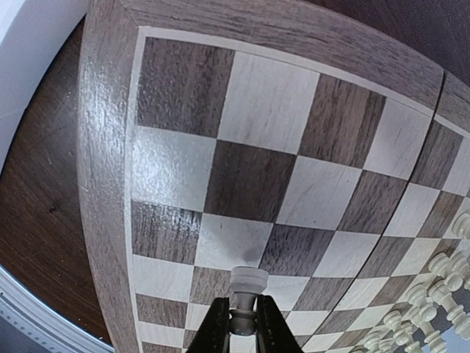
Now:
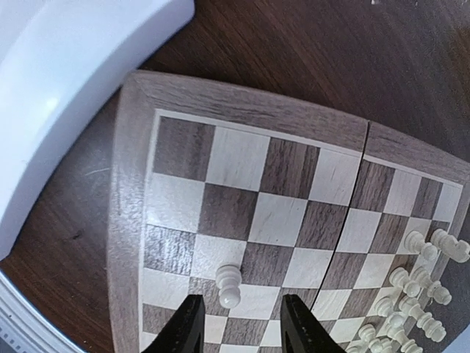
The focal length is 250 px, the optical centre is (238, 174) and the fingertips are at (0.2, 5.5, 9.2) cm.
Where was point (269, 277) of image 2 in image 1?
[299, 266]
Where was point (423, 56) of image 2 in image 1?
out of view
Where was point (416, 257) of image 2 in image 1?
[458, 241]
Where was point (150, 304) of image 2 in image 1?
[145, 295]
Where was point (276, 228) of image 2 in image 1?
[316, 206]
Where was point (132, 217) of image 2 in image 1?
[110, 189]
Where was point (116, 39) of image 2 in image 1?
out of view
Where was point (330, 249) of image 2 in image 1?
[378, 233]
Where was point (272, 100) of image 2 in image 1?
[325, 18]
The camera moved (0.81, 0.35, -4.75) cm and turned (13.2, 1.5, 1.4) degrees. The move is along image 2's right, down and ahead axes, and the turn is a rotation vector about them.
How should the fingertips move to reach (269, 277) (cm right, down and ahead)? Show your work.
Match in image 1: (299, 266)
Lens distortion: small
With the camera's turn undone = (299, 266) rotated by (-13.2, -1.5, -1.4) degrees = (302, 336)
Parallax in y = 336 - 277 = 59 px
Pixels from centre = 336 - 174 = 162 px
Depth = (focal length · move down - pixels from centre · move ahead) / parallax = (250 · 0.35 - 162 · (-4.75)) / 59 = (87.5 - (-769.5)) / 59 = 857 / 59 = 14.5 cm
Right of the camera ≈ 1.9 cm
Down from the camera ≈ 6.4 cm
Offset = (right, down, depth) - fingertips = (1.9, 6.4, 14.5) - (0.2, 5.5, 9.2) = (1.7, 0.9, 5.3) cm
Would closing now pinch that exact spot? no
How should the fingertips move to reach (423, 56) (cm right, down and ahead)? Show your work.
Match in image 1: out of view, so can't triangulate
Depth ≈ 15.4 cm
Right of the camera ≈ 15.6 cm
Down from the camera ≈ -9.9 cm
Offset = (right, down, depth) - fingertips = (15.6, -9.9, 15.4) - (0.2, 5.5, 9.2) = (15.4, -15.4, 6.2) cm
Would closing now pinch that exact spot? no
